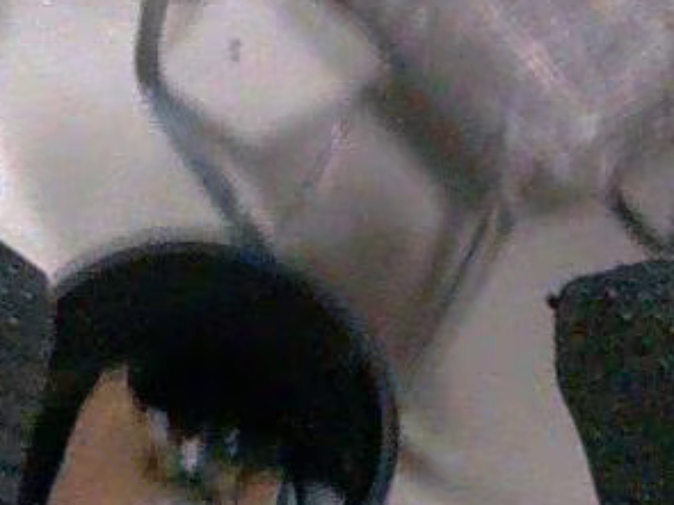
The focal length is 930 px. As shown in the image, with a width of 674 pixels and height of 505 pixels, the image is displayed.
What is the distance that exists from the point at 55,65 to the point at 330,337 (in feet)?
1.696

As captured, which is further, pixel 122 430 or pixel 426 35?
pixel 122 430

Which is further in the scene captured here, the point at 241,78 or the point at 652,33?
the point at 241,78

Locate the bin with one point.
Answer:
(241, 341)

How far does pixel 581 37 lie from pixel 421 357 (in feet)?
0.835

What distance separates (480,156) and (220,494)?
1.127ft

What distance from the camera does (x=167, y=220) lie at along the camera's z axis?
869 mm

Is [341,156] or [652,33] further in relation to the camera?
[341,156]

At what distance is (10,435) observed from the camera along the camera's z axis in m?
0.088

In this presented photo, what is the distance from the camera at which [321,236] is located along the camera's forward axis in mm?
885

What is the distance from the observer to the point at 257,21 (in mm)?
1016

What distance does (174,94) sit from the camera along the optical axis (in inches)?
37.31

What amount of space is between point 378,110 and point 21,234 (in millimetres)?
385

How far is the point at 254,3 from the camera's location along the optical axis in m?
1.030

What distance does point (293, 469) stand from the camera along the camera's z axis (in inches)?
27.70

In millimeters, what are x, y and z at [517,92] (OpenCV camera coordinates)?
(91, -81, 477)

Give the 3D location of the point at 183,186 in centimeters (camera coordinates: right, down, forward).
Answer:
(-14.9, -6.4, 89.0)

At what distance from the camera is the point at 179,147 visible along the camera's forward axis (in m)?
0.910
